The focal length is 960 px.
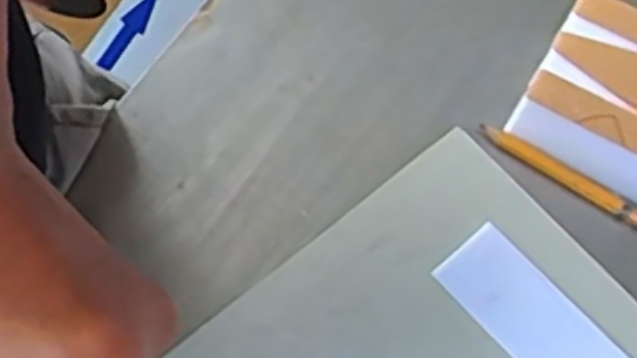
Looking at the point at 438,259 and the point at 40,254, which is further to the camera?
the point at 438,259

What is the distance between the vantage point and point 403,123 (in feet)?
1.599

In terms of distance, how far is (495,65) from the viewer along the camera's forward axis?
49.8cm

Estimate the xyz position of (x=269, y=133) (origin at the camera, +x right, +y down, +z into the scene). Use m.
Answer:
(-0.024, -0.023, 0.475)

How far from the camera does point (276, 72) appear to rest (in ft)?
1.615

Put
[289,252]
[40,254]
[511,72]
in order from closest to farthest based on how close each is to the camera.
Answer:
[40,254] < [289,252] < [511,72]

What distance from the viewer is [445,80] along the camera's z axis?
19.58 inches

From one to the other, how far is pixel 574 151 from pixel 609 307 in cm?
7.2

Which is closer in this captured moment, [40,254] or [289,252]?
[40,254]

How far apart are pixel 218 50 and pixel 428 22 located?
0.370 ft

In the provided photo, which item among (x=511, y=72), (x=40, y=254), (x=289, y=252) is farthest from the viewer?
(x=511, y=72)

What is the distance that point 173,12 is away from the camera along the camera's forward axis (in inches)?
52.30

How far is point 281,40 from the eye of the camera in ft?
1.639

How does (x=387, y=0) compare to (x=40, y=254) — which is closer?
(x=40, y=254)

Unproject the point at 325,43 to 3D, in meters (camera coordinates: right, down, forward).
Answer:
(0.004, -0.071, 0.504)

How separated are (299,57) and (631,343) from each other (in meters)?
0.206

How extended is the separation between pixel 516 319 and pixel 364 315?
6.8 cm

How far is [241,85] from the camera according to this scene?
0.484 meters

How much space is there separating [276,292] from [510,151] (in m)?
0.136

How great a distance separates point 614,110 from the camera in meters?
0.447

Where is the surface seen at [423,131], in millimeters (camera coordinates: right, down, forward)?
(52, -24, 485)

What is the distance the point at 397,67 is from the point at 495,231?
100 millimetres

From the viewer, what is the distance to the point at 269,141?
473 millimetres
